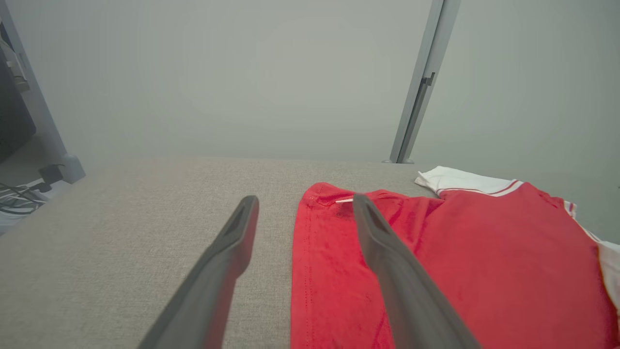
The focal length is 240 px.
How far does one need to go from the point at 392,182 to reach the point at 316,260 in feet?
0.656

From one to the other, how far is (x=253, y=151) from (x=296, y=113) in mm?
164

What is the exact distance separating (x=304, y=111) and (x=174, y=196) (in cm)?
40.6

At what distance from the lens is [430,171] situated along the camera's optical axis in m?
0.401

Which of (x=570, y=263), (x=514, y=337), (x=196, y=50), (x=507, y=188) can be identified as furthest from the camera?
(x=196, y=50)

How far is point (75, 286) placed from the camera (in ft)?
0.634

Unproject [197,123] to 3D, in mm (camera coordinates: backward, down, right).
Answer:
(-617, -118, -287)

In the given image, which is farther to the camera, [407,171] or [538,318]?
[407,171]

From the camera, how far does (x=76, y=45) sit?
472 mm

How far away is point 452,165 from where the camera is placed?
2.494 feet

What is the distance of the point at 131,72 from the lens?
0.527 metres

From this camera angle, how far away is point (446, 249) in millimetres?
241

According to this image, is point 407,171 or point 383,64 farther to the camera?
point 383,64

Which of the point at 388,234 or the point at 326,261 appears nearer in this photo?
the point at 388,234

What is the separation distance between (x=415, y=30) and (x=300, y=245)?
573mm

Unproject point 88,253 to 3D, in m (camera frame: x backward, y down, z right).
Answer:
(-0.224, 0.082, -0.213)

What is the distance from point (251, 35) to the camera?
52.8 cm

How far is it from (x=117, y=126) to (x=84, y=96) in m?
0.093

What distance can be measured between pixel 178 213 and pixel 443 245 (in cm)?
29.5

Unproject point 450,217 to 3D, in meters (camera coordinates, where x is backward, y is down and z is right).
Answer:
(-0.270, 0.055, 0.163)

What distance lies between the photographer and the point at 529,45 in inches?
22.83

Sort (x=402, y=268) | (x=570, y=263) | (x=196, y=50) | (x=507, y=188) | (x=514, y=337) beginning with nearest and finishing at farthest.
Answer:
1. (x=402, y=268)
2. (x=514, y=337)
3. (x=570, y=263)
4. (x=507, y=188)
5. (x=196, y=50)

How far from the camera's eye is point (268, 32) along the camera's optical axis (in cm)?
52.7
